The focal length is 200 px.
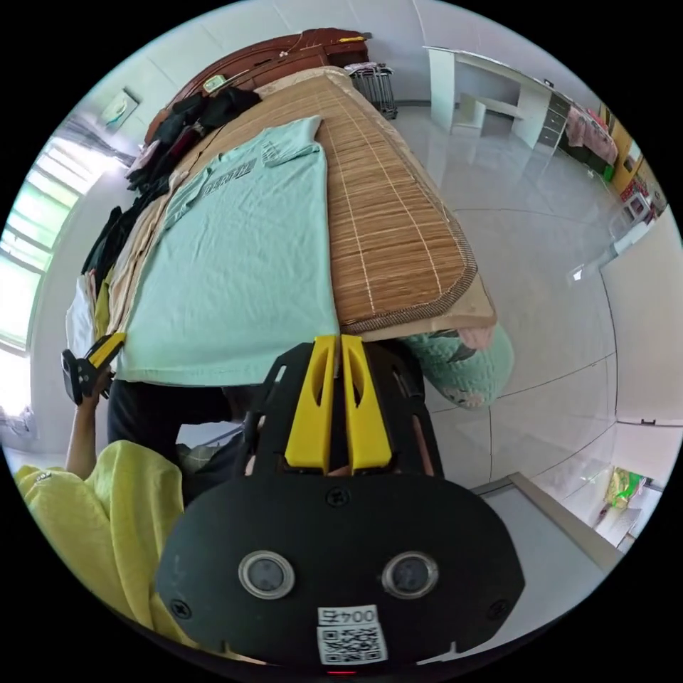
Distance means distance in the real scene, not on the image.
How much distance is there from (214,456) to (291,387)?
0.298 m

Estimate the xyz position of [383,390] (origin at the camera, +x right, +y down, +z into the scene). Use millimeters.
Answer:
(17, 19, 83)

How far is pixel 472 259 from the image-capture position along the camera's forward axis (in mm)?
163

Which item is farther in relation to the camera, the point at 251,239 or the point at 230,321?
the point at 251,239

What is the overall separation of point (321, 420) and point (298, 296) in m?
0.151

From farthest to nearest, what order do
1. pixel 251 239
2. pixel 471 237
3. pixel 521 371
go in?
pixel 471 237
pixel 521 371
pixel 251 239

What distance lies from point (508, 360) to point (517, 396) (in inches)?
22.02

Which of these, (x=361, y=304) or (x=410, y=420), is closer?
(x=410, y=420)

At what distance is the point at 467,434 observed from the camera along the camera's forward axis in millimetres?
665

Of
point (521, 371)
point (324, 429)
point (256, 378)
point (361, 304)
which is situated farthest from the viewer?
point (521, 371)

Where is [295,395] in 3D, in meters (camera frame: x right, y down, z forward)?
(-0.020, 0.020, 0.080)

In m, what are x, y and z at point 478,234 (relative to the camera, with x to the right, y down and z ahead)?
(0.642, -0.533, 0.724)

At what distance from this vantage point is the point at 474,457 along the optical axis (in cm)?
63.8

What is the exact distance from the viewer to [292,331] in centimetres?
19.3

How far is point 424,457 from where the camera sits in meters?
0.060

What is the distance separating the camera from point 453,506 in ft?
0.131

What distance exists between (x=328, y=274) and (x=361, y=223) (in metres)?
0.084

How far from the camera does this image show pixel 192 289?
263 mm

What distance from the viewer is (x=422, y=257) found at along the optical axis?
17.5 centimetres

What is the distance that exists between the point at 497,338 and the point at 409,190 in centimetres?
24.3

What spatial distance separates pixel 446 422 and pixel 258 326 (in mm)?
777

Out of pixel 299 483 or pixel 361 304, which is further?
pixel 361 304

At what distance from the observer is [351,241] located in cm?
19.9
